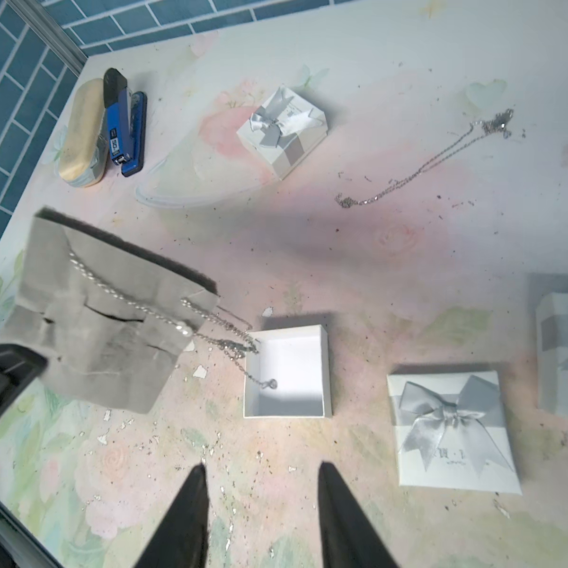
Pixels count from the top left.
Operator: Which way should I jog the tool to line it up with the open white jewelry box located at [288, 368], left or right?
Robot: right
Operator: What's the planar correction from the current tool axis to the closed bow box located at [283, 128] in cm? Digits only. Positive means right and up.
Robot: +2.9, +8.3
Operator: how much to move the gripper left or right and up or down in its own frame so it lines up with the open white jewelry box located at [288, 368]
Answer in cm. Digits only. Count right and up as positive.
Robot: +3.1, -11.1
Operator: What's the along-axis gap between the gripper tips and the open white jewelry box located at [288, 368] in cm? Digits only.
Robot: 18.5
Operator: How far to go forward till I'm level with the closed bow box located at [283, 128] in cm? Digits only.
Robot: 33.4
